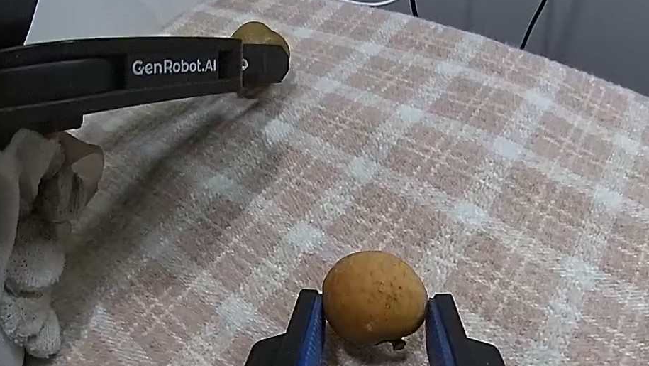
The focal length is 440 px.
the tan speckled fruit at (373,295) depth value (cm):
11.2
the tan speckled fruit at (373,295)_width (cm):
2.9
